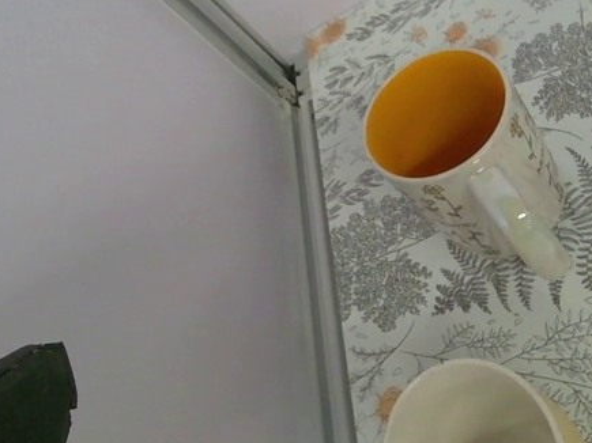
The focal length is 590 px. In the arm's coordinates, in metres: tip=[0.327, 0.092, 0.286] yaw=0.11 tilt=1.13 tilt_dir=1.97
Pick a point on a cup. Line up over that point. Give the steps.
Cup: pixel (479, 434)
Where the gripper would land: below the image
Offset right in the image ≈ -0.068 m
Offset up in the image ≈ 0.037 m
Image right, in the arm's axes = (cos(yaw), sin(yaw)) = (cos(0.11), sin(0.11)) = (0.994, 0.110)
Image up, in the arm's axes = (-sin(yaw), cos(yaw)) = (-0.110, 0.994)
Move = offset right × image right + offset up × image up = -0.068 × (0.994, 0.110) + 0.037 × (-0.110, 0.994) = (-0.072, 0.029) m
Target = tip + move = (0.327, 0.092) + (-0.072, 0.029) = (0.255, 0.121) m
Length of the move = √((-0.072)² + 0.029²) = 0.078 m
Lined up before the move (within 0.02 m)? 0.078 ≥ 0.02, so no
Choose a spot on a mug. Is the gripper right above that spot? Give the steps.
Mug: pixel (500, 177)
Where the gripper would land: below the image
Offset right in the image ≈ -0.011 m
Offset up in the image ≈ 0.138 m
Image right, in the arm's axes = (cos(yaw), sin(yaw)) = (cos(0.11), sin(0.11)) = (0.994, 0.110)
Image up, in the arm's axes = (-sin(yaw), cos(yaw)) = (-0.110, 0.994)
Move = offset right × image right + offset up × image up = -0.011 × (0.994, 0.110) + 0.138 × (-0.110, 0.994) = (-0.026, 0.136) m
Target = tip + move = (0.327, 0.092) + (-0.026, 0.136) = (0.301, 0.228) m
Length of the move = √((-0.026)² + 0.136²) = 0.138 m
Lined up (within 0.02 m)? 0.138 ≥ 0.02, so no
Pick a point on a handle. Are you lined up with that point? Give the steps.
Handle: pixel (535, 243)
Where the gripper would land: below the image
Offset right in the image ≈ -0.005 m
Offset up in the image ≈ 0.107 m
Image right, in the arm's axes = (cos(yaw), sin(yaw)) = (cos(0.11), sin(0.11)) = (0.994, 0.110)
Image up, in the arm's axes = (-sin(yaw), cos(yaw)) = (-0.110, 0.994)
Move = offset right × image right + offset up × image up = -0.005 × (0.994, 0.110) + 0.107 × (-0.110, 0.994) = (-0.017, 0.106) m
Target = tip + move = (0.327, 0.092) + (-0.017, 0.106) = (0.310, 0.198) m
Length of the move = √((-0.017)² + 0.106²) = 0.107 m
Lined up (within 0.02 m)? 0.107 ≥ 0.02, so no
